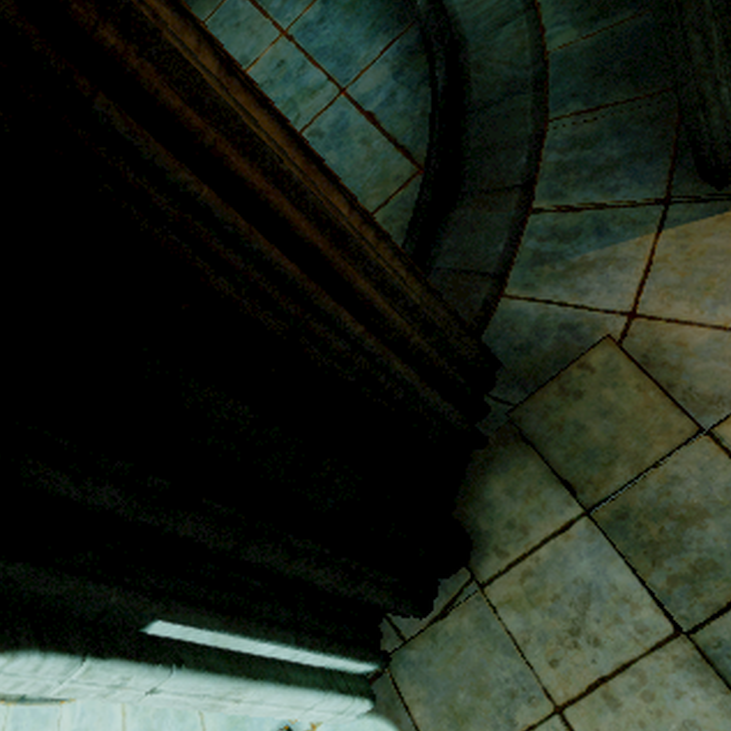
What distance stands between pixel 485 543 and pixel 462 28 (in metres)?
4.65

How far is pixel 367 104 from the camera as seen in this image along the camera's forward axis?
7.19 meters

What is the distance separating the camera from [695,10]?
12.6ft

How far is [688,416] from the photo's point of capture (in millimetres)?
4437

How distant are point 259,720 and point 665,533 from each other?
292cm

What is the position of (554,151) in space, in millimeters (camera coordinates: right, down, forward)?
(1373, -1596, 5765)

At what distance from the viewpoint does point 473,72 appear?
258 inches

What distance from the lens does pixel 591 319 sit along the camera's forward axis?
5037 mm

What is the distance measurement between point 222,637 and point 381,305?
1869 millimetres

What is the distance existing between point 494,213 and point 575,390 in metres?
1.73

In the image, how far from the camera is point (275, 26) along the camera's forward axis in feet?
28.3

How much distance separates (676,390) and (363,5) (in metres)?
5.46

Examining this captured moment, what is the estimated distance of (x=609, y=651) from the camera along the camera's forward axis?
13.5ft

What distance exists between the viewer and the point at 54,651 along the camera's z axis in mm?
2673

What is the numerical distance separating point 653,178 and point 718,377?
5.01 feet

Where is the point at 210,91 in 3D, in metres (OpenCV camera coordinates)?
(-0.61, -1.06, 2.85)

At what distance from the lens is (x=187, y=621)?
3.21 metres

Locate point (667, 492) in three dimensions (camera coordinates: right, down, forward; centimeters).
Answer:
(167, 72, 435)
